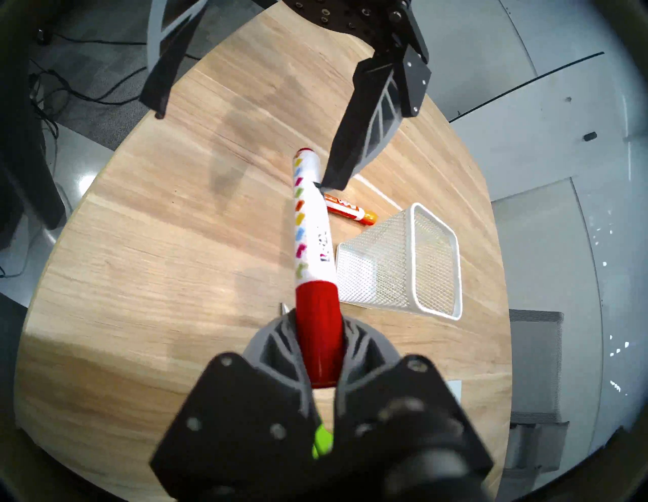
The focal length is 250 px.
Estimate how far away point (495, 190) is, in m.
2.384
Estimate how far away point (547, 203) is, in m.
2.147
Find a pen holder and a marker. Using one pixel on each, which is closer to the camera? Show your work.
Pen holder: pixel (401, 265), depth ≈ 20.1 cm
Marker: pixel (336, 206), depth ≈ 29.0 cm
Comparison: 20.1 < 29.0
Answer: pen holder
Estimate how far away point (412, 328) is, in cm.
36.6
